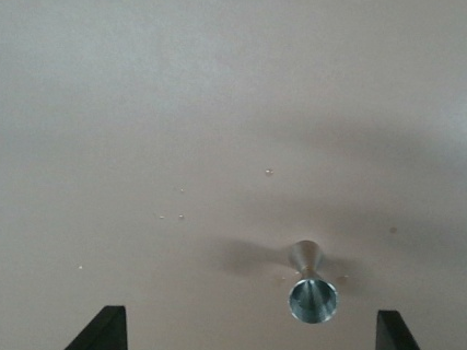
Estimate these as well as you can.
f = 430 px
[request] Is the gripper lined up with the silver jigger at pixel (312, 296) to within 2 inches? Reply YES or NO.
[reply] NO.
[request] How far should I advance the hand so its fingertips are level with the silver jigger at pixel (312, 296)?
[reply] 10.0 inches from the fingertips.
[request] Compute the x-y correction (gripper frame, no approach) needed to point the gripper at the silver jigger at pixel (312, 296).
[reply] Go 1.7 inches right and 3.4 inches down.
